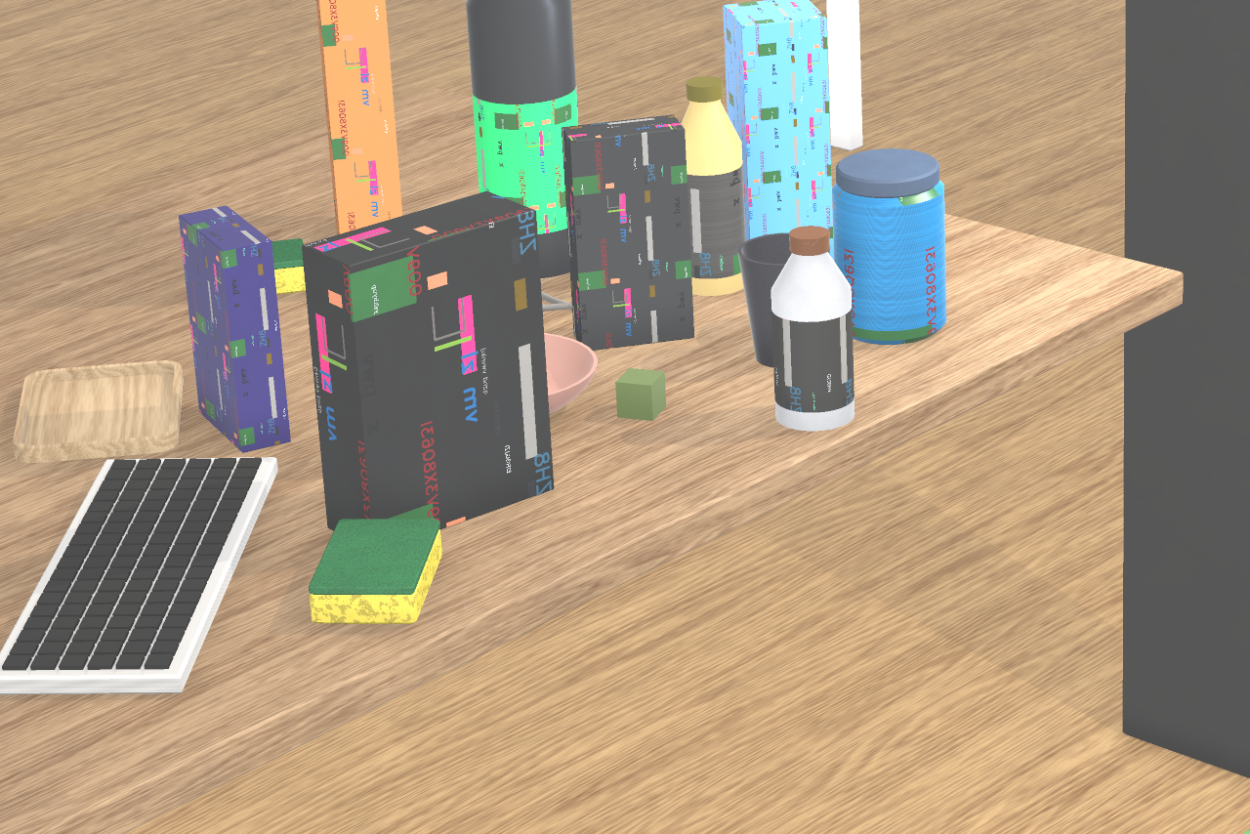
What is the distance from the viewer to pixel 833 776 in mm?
4078

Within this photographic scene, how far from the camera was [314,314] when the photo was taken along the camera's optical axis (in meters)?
2.437

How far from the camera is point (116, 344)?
2.870 metres

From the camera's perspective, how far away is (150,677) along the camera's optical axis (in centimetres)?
227.5

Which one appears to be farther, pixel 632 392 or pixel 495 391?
pixel 632 392

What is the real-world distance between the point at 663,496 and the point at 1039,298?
478mm

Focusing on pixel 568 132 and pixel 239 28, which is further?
pixel 239 28

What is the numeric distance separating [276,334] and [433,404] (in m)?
0.214

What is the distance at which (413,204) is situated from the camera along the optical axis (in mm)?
3156

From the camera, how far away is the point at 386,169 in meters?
2.898

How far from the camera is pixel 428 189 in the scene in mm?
3192

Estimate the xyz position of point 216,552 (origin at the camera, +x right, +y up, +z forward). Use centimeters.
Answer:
(-28.5, -9.4, 244.0)

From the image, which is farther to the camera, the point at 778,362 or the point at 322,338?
the point at 778,362

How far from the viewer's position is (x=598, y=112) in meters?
6.465

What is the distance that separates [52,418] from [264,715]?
0.556m

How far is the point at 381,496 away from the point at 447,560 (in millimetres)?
65

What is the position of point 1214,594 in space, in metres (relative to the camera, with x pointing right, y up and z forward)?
(0.669, -0.201, 3.967)
